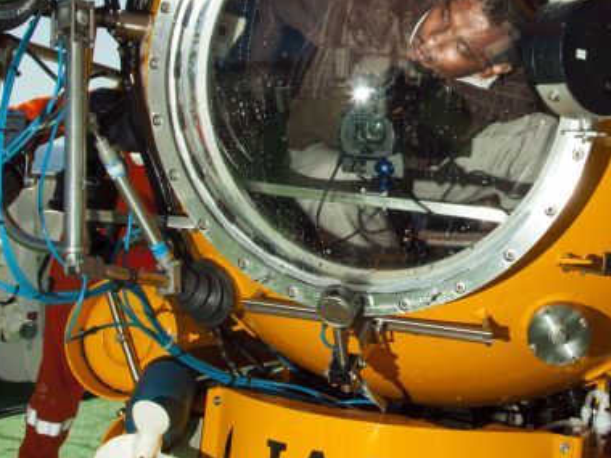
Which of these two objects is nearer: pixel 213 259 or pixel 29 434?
pixel 213 259

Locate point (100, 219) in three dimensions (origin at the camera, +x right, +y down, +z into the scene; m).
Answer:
(-0.37, -0.02, 2.16)

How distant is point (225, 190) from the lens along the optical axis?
2038 mm

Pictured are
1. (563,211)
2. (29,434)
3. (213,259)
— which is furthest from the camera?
(29,434)

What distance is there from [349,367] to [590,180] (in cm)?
52

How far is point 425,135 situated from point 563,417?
637mm

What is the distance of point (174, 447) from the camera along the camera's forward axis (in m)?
2.16

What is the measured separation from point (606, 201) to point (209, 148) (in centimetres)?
69

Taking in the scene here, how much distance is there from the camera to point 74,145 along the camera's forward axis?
1966 mm

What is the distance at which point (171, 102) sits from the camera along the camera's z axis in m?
2.03

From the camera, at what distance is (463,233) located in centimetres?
195

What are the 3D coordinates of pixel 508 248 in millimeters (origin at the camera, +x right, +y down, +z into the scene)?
(328, 32, 1837)

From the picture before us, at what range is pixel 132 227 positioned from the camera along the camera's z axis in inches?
85.1

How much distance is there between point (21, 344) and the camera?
551cm

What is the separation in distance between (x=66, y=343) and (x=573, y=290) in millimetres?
1110

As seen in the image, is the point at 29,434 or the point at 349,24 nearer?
the point at 349,24

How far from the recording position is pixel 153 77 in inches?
80.5

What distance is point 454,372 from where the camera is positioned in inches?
79.3

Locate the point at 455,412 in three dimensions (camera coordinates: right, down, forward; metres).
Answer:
(0.28, 0.34, 2.15)

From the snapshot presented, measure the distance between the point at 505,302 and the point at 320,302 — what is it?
1.02ft

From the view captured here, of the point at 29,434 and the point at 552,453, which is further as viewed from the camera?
the point at 29,434

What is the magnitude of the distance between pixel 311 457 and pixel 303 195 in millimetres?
443

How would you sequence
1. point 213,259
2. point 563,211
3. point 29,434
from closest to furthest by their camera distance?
point 563,211 < point 213,259 < point 29,434
